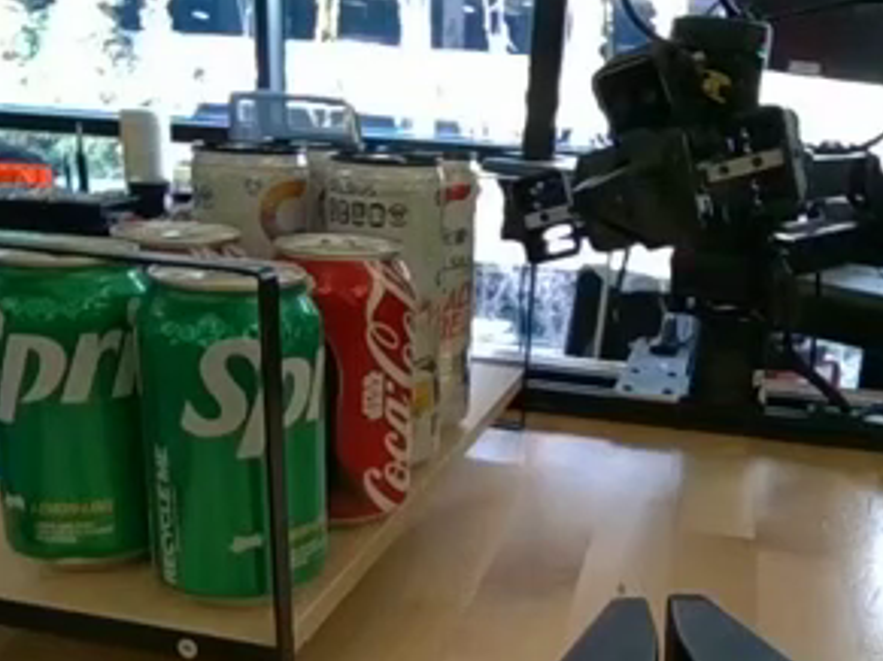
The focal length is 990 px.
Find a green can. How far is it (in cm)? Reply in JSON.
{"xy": [53, 304], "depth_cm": 34.6}
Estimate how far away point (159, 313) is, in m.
0.332
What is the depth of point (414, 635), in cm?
44.7
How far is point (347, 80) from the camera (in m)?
3.358
